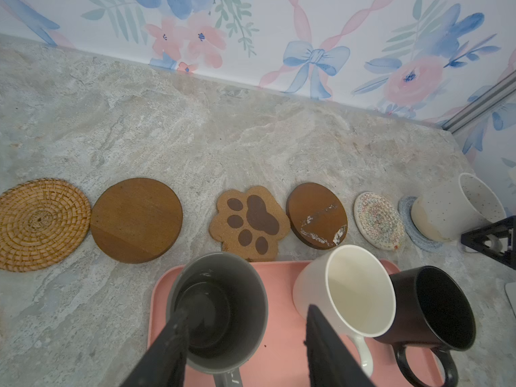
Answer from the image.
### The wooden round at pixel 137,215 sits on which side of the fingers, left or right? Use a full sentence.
With respect to the fingers, the wooden round at pixel 137,215 is located on the left.

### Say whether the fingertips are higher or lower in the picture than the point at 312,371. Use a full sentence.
The fingertips are higher in the picture.

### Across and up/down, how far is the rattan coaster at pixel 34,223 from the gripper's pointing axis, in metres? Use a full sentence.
The alignment correction needed for the rattan coaster at pixel 34,223 in the tool frame is 0.242 metres to the left and 0.063 metres down.

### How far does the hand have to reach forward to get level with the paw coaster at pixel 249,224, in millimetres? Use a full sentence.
The forward distance from the fingertips along the gripper's axis to the paw coaster at pixel 249,224 is 211 millimetres.

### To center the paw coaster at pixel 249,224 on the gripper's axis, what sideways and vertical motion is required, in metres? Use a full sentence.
The alignment correction needed for the paw coaster at pixel 249,224 in the end effector's frame is 0.008 metres to the right and 0.106 metres down.

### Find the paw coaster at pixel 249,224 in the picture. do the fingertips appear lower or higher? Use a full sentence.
In the picture, the fingertips appear lower than the paw coaster at pixel 249,224.

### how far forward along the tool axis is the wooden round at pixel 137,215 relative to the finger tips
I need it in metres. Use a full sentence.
Counting only the direction the gripper points, the wooden round at pixel 137,215 is ahead of the jaw tips by 0.183 metres.

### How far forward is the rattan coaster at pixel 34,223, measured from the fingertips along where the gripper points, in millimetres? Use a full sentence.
The remaining forward travel before the fingers are even with the rattan coaster at pixel 34,223 is 153 millimetres.

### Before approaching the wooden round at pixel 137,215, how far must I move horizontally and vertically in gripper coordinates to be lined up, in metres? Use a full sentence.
The in-plane displacement from the gripper axis to the wooden round at pixel 137,215 amounts to 0.137 metres to the left and 0.072 metres down.

